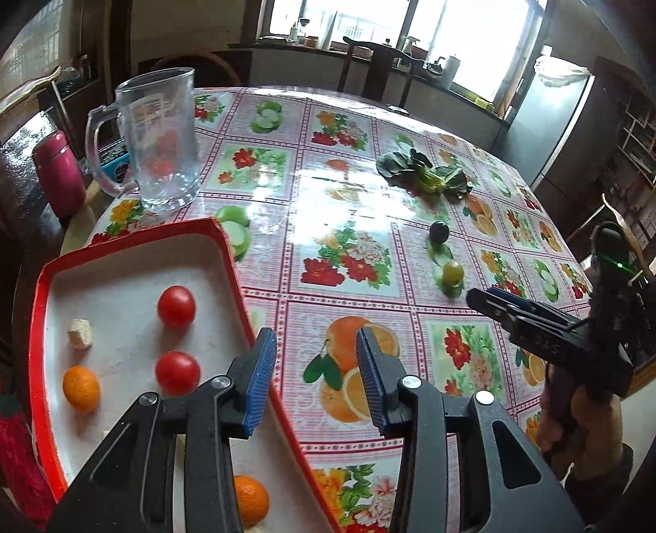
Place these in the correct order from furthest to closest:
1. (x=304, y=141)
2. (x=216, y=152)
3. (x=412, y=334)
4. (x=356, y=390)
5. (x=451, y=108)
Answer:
(x=451, y=108)
(x=304, y=141)
(x=216, y=152)
(x=412, y=334)
(x=356, y=390)

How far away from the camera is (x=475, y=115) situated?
1221 millimetres

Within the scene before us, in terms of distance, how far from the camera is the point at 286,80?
3.865ft

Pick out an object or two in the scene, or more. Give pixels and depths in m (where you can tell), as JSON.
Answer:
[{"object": "red-rimmed white tray", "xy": [38, 287]}, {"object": "red flask", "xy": [57, 172]}, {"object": "glass mug", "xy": [157, 139]}, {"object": "blue box", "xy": [112, 158], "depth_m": 0.242}]

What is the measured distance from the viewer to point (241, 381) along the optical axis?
0.260 feet

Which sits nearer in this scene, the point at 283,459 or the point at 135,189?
the point at 283,459

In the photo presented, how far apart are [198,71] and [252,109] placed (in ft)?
4.328

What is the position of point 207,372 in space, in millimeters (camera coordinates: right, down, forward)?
(-79, 75, 162)

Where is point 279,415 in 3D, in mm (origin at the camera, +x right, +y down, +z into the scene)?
(-23, 93, 141)

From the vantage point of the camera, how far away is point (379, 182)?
1.129 ft

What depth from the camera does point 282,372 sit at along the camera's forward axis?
0.177m

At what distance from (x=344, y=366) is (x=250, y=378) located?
0.123 metres

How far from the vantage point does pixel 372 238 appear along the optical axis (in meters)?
0.277

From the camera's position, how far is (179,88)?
159 mm

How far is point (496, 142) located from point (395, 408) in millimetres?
2057

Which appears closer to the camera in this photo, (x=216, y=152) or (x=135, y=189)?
(x=135, y=189)

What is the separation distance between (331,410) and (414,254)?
194 millimetres

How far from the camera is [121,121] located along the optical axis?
0.156 metres
